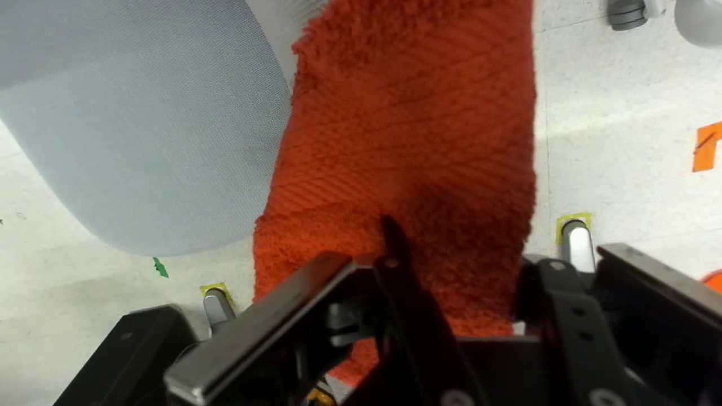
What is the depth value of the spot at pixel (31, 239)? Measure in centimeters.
The spot at pixel (31, 239) sits about 126.3 cm away.
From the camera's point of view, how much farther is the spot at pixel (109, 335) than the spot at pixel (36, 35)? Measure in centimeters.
That's about 73.7 cm.
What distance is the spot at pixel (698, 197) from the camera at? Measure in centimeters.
101.8 cm, roughly.
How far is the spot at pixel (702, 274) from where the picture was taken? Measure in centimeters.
About 110.0 cm.
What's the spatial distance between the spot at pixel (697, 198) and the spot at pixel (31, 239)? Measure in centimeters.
The distance is about 185.1 cm.
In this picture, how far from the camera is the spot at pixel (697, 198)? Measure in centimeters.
It's roughly 102.0 cm from the lens.
